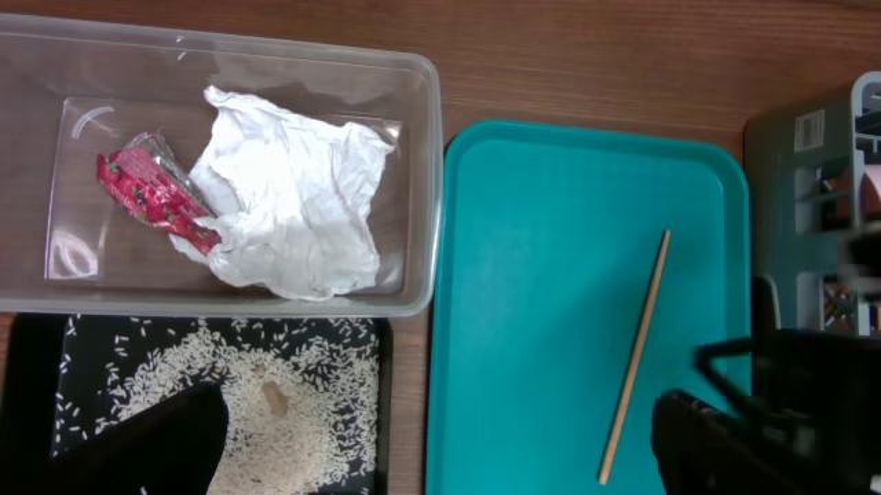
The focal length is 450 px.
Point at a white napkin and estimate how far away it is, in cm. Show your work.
Position in the image: (285, 173)
Edge pixels: (192, 179), (365, 218)
Size in the image = sqrt((365 - 192)**2 + (218 - 179)**2) = 177 px
Real size ~ 14.6 cm
Depth = focal length * real size / size in the image = 450 * 14.6 / 177 = 37.1 cm
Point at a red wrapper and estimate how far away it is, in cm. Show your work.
Position in the image: (142, 178)
Edge pixels: (134, 216), (188, 180)
Size in the image = sqrt((188 - 134)**2 + (216 - 180)**2) = 65 px
Real size ~ 4.8 cm
Depth = focal length * real size / size in the image = 450 * 4.8 / 65 = 33.2 cm
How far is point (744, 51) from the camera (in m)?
0.478
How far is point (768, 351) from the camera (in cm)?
25.0
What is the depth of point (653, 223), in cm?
43.8
